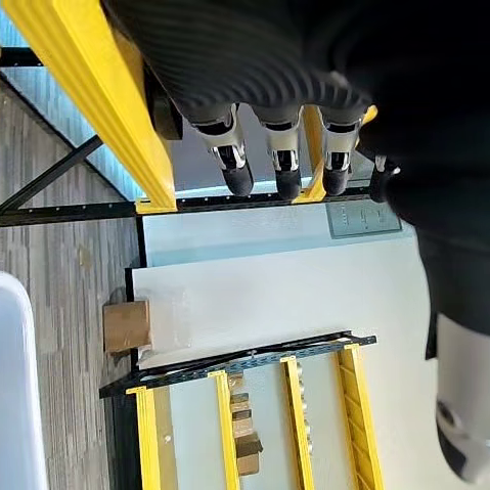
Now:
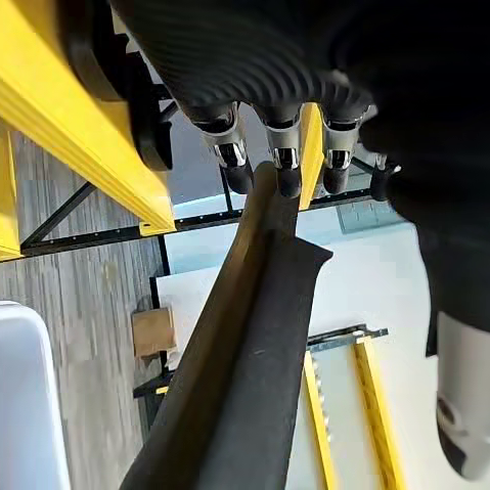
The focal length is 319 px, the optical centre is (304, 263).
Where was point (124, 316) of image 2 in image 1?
[95, 307]
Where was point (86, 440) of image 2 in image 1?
[46, 442]
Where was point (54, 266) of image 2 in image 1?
[24, 244]
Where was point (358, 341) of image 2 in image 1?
[345, 347]
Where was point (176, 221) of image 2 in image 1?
[178, 200]
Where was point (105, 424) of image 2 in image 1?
[68, 425]
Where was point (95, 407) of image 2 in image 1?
[58, 406]
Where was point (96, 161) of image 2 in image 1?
[110, 102]
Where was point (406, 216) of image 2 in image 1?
on the gripper
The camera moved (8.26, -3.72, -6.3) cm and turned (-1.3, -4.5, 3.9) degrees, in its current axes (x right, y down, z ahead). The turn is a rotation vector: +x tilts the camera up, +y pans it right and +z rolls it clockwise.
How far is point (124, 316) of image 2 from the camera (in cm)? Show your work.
In image 1: (95, 307)
Lens distortion: small
Corrected for the turn = (95, 307) rotated by (1.3, 4.5, -3.9) degrees = (133, 310)
Shift in x = 133 - 124 = 9 px, too small to triangulate
Estimated depth ≈ 151.6 cm
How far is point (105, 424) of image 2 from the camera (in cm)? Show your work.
In image 1: (68, 425)
Lens distortion: small
Corrected for the turn = (68, 425) rotated by (1.3, 4.5, -3.9) degrees = (117, 422)
Shift in x = 117 - 105 = 12 px
Pixels from centre = 117 - 304 = -187 px
Depth = (focal length × move right - pixels from centre × move ahead) / shift = (319 × 8.26 - (-187) × (-6.3)) / 12 = (2634.94 - 1178.1) / 12 = 1456.84 / 12 = 121.4 cm
